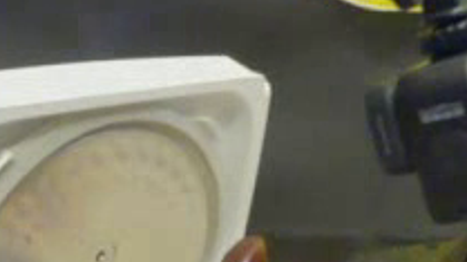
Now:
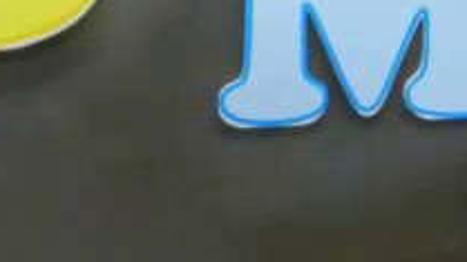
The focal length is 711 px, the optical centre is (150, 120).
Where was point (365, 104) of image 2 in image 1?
out of view
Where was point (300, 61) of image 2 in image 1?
out of view
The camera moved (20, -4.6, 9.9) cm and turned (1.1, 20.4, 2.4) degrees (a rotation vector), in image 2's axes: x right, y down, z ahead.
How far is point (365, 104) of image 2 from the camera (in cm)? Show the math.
Match in image 1: out of view, so can't triangulate
Depth by eye ≈ 76.9 cm
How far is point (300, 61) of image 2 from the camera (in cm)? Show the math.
Match in image 1: out of view, so can't triangulate
Depth by eye ≈ 76.0 cm
